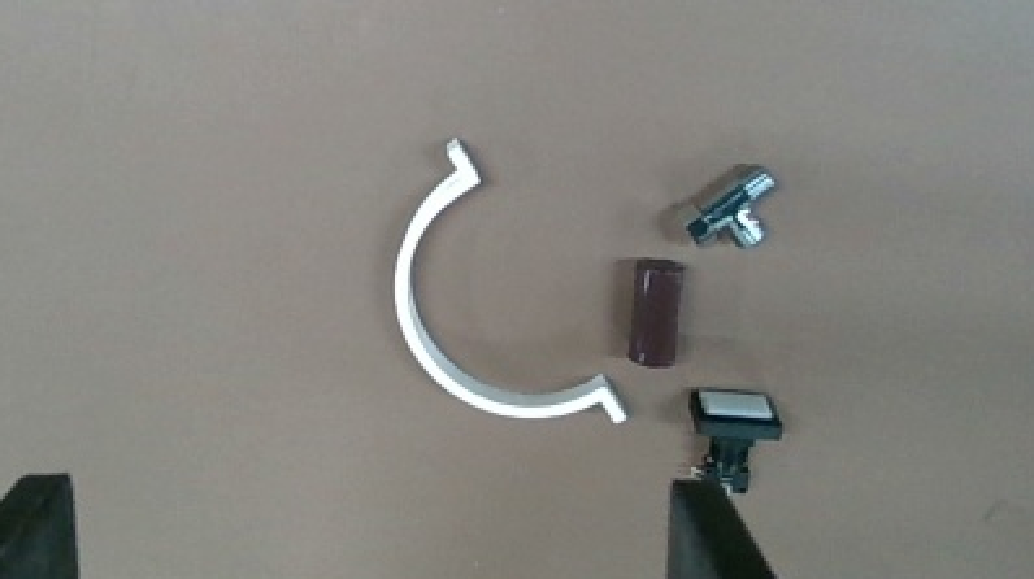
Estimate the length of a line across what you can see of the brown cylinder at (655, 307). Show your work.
Actual span ≈ 6.5 cm
Endpoints: (650, 367), (660, 261)
Span in pixels = √((660 − 650)² + (367 − 261)²) = 106 px
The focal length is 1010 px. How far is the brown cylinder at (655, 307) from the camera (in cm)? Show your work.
Distance from the camera = focal length × actual span / span in pixels = 1010 × 6.5 / 106 = 61.9 cm
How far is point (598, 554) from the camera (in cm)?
65.2
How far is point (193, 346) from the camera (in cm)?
65.1
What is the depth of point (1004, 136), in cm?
59.4
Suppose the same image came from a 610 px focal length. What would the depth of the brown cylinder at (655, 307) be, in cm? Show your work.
Distance from the camera = focal length × actual span / span in pixels = 610 × 6.5 / 106 = 37.4 cm
